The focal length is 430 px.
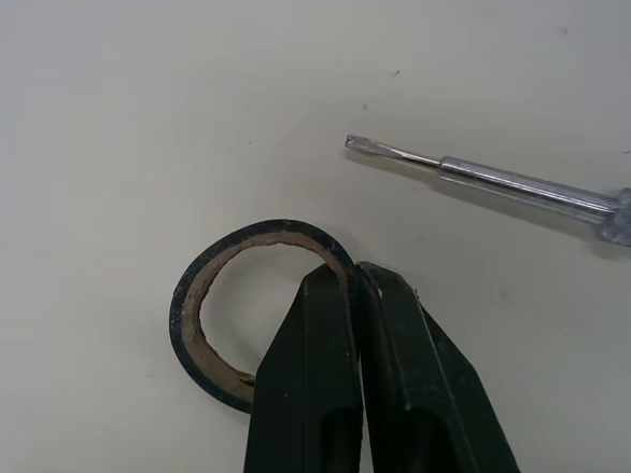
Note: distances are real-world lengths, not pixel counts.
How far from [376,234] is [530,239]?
1.43 inches

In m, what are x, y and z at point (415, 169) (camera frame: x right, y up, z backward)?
(0.026, 0.017, -0.109)

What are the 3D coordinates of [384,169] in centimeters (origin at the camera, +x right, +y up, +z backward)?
(1.8, 1.7, -11.0)

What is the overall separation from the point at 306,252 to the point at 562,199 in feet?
0.20

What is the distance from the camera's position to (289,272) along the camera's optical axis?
0.11 metres

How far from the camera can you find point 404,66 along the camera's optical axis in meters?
0.12

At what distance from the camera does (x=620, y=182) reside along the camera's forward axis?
0.10 m

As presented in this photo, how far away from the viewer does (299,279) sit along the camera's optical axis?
0.11 m

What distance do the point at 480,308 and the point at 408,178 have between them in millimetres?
36

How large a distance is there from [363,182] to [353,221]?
0.035ft

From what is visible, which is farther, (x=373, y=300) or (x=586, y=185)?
(x=586, y=185)

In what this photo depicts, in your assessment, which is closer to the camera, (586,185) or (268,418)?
(268,418)

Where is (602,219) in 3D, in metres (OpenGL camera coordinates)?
(0.066, 0.004, -0.097)

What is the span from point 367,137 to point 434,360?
0.07 m

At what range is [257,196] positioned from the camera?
114mm

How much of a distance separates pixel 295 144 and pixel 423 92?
0.122ft

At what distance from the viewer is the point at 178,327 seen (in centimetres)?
8.9

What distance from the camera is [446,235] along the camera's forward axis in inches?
4.11

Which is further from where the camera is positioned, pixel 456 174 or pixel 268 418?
pixel 456 174

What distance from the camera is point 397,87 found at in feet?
0.38

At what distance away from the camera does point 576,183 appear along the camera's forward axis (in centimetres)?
9.9
